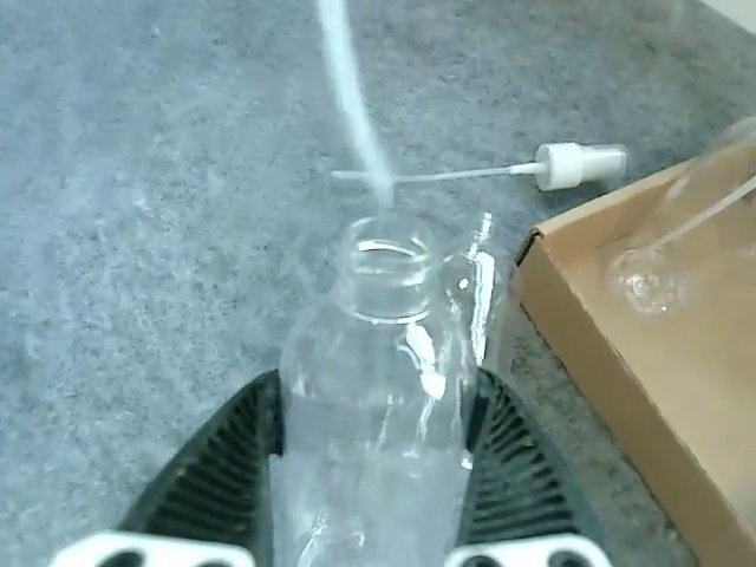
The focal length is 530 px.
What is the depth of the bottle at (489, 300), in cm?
25.1
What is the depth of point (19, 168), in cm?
24.9
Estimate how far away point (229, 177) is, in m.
0.257
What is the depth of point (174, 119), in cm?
27.2
